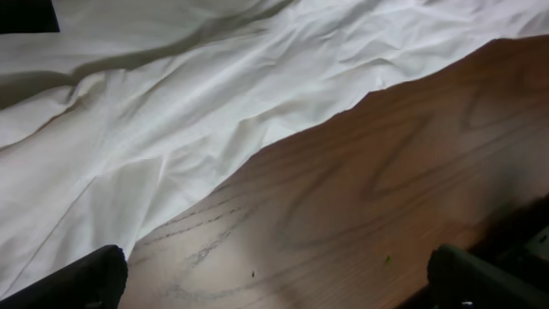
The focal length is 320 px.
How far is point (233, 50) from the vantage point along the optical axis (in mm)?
203

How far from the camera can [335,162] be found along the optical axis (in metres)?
0.28

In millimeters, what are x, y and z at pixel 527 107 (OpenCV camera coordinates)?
(307, -57, 376)

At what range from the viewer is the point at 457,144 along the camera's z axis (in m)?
0.34

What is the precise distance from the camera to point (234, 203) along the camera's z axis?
0.25 metres

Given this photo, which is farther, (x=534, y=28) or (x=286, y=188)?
(x=534, y=28)

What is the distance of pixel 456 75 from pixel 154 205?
0.31m

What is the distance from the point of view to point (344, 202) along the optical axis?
11.67 inches

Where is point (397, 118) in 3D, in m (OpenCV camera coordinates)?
(0.117, -0.034, 0.300)

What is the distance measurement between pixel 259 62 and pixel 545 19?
1.160ft

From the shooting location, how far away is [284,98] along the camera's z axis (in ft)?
0.74

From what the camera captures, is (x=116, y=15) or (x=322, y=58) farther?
(x=322, y=58)

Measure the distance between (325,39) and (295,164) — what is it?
102 mm

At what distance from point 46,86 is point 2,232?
82mm

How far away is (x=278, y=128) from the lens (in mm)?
231

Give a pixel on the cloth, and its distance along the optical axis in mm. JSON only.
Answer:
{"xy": [159, 99], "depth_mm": 187}

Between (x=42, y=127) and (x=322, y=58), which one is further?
(x=322, y=58)

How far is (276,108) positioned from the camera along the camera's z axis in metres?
0.23
